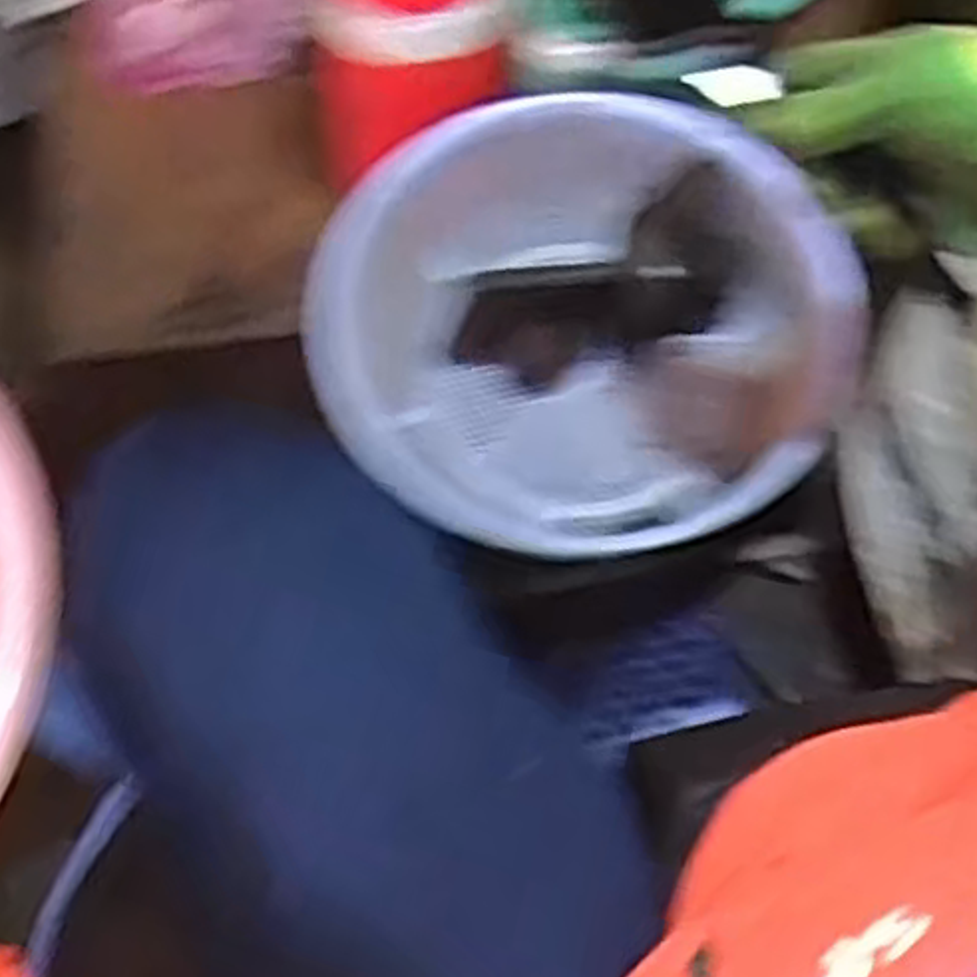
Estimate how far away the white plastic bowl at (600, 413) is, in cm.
69.1
